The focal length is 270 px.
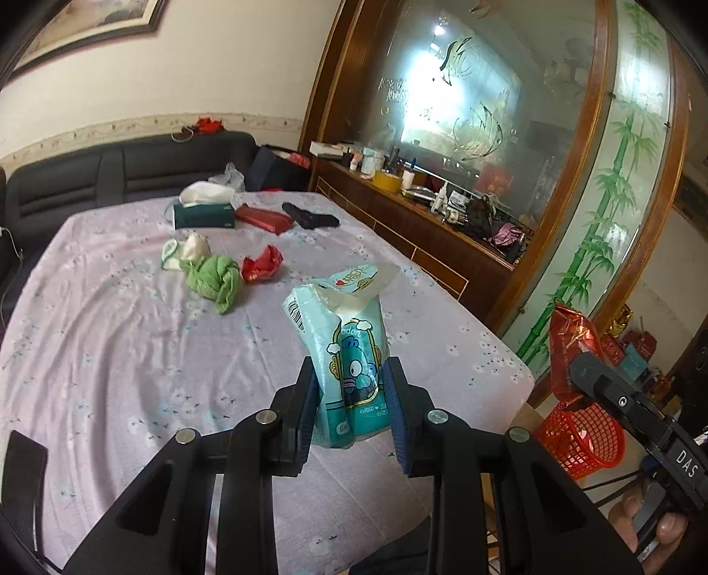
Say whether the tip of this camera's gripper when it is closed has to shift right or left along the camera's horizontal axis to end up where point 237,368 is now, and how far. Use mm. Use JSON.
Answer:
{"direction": "left", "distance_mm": 140}

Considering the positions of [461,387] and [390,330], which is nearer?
[461,387]

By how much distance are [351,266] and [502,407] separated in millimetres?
404

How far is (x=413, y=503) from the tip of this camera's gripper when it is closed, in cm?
20.9

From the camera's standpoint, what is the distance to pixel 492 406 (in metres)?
0.35

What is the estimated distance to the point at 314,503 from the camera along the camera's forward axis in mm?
197

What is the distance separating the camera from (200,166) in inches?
48.75

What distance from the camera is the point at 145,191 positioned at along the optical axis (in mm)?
1085

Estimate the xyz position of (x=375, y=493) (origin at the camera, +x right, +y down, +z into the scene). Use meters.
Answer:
(0.023, 0.199, 0.218)

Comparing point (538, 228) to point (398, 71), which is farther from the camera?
point (398, 71)

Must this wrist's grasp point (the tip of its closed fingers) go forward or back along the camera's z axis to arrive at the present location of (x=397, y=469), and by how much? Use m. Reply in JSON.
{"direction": "forward", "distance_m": 0.114}

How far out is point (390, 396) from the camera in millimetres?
98

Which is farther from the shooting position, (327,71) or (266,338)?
(327,71)

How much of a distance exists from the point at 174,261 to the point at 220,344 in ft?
0.67

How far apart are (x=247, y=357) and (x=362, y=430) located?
0.26m

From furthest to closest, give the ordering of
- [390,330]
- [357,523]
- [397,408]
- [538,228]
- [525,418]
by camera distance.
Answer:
1. [538,228]
2. [525,418]
3. [390,330]
4. [357,523]
5. [397,408]

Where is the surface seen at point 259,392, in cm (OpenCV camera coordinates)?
(-10.8, 11.3, 28.6)

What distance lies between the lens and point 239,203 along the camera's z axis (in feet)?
2.28

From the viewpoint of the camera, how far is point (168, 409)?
0.23m

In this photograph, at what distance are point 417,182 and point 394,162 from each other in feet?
0.42

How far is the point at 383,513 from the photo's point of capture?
200mm

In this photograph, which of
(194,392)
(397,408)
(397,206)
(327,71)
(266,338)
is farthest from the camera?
(327,71)

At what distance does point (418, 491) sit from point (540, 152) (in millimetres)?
883

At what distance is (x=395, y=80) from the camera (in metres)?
0.97

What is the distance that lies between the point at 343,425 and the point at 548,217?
2.261 ft

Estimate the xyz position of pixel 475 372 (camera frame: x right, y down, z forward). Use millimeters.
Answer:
(203, 129, 402)

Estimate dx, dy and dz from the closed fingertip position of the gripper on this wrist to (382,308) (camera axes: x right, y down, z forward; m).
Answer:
(0.055, -0.010, 0.356)
